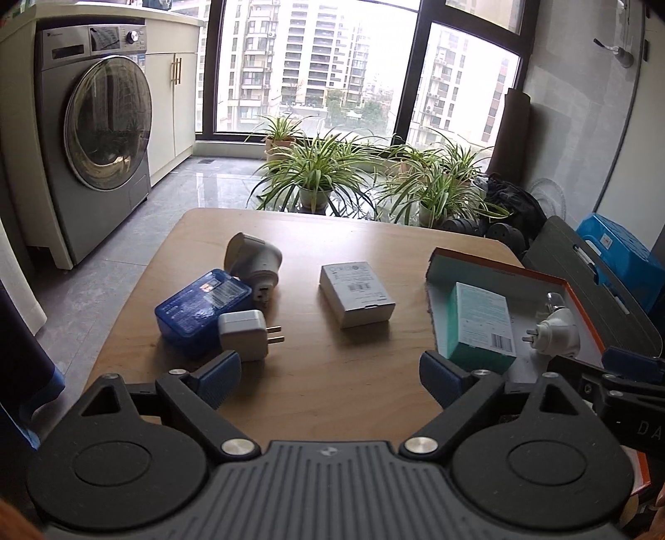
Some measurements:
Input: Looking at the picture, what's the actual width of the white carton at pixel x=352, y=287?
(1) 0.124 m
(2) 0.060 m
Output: 2
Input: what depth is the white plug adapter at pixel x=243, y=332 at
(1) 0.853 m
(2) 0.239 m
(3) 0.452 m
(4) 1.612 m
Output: 2
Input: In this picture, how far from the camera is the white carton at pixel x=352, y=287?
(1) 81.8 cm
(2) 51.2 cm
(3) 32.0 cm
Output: 3
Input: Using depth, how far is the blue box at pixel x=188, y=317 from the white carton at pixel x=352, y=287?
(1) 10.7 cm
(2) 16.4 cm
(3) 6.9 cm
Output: 2
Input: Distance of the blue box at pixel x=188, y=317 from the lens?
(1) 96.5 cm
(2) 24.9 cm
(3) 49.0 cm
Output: 2
